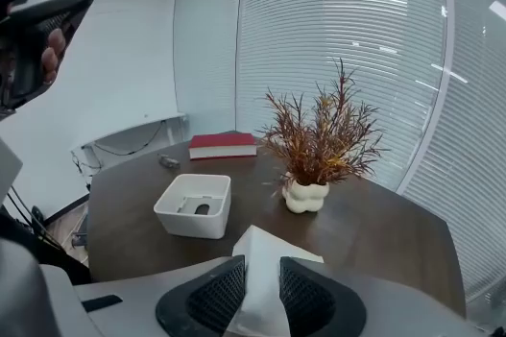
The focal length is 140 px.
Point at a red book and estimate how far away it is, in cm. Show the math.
Pixel: (221, 144)
Opposite edges: (190, 148), (255, 143)
Apparent size = √((255 - 190)² + (148 - 143)²) = 65 px
Actual size ≈ 25.0 cm
Distance = focal length × actual size / apparent size = 140 × 25.0 / 65 = 53.8 cm
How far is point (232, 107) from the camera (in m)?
0.942
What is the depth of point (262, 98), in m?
0.769
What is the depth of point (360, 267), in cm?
21.3
